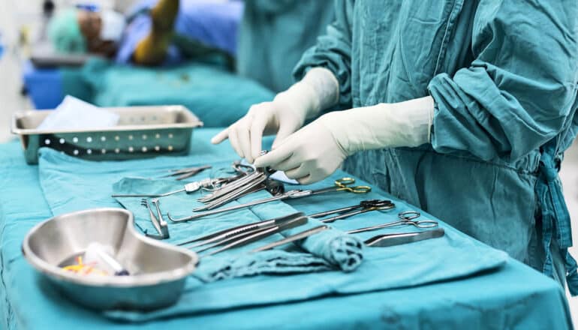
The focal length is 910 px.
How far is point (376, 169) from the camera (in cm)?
132.5
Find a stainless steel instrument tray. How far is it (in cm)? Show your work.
Pixel: (115, 139)
Endpoints: (13, 133), (202, 125)
Size in pixels = √((202 − 13)² + (133 − 125)²) = 189 px
Real size ≈ 29.6 cm
Depth = focal length × real size / size in pixels = 910 × 29.6 / 189 = 142.5 cm
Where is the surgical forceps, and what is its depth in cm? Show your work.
Pixel: (282, 196)
Endpoints: (170, 219), (371, 187)
Size in pixels = √((371 − 170)² + (219 − 187)²) = 204 px
Real size ≈ 28.0 cm
Depth = focal length × real size / size in pixels = 910 × 28.0 / 204 = 124.9 cm
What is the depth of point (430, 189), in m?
1.220
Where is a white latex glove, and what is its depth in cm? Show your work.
Pixel: (349, 137)
Endpoints: (256, 166), (433, 110)
Size in pixels = √((433 − 256)² + (166 − 110)²) = 186 px
Real size ≈ 23.7 cm
Depth = focal length × real size / size in pixels = 910 × 23.7 / 186 = 116.0 cm
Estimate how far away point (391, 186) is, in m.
1.300
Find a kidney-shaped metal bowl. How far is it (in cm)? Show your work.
Pixel: (128, 250)
Endpoints: (25, 238), (184, 282)
Size in pixels = √((184 − 25)² + (282 − 238)²) = 165 px
Real size ≈ 17.3 cm
Depth = focal length × real size / size in pixels = 910 × 17.3 / 165 = 95.4 cm
